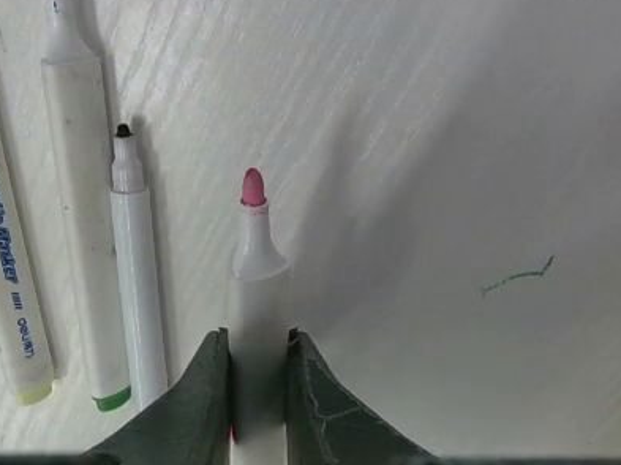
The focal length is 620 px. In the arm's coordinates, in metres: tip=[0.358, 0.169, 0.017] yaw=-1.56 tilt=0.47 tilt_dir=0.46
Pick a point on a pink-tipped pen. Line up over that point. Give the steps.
Pink-tipped pen: at (258, 283)
Going straight down, the gripper lands at: (260, 339)
Offset right in the image ≈ 0.003 m
Offset up in the image ≈ 0.024 m
Image right, in the arm's axes = (cos(yaw), sin(yaw)) = (cos(-1.56), sin(-1.56)) = (0.011, -1.000)
Image up, in the arm's axes = (-sin(yaw), cos(yaw)) = (1.000, 0.011)
Move = offset right × image right + offset up × image up = 0.003 × (0.011, -1.000) + 0.024 × (1.000, 0.011) = (0.024, -0.003) m
Goal = tip + move = (0.358, 0.169) + (0.024, -0.003) = (0.382, 0.166) m
Length of the move = √(0.024² + (-0.003)²) = 0.024 m
Lined up already (within 0.02 m)? 0.024 ≥ 0.02, so no
